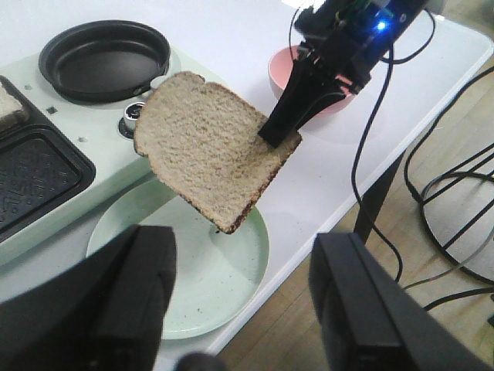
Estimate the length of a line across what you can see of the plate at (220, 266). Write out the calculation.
Actual span ≈ 17.9 cm
Opposite edges: (133, 188), (241, 309)
Span in pixels = √((241 − 133)² + (309 − 188)²) = 162 px
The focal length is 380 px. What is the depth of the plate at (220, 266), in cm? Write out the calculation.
Depth = focal length × actual span ÷ span in pixels = 380 × 17.9 ÷ 162 = 42.0 cm
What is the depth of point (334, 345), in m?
0.09
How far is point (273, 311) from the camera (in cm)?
115.8
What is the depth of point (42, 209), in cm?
36.8
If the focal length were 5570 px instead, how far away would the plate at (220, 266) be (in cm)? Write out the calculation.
Depth = focal length × actual span ÷ span in pixels = 5570 × 17.9 ÷ 162 = 615.5 cm
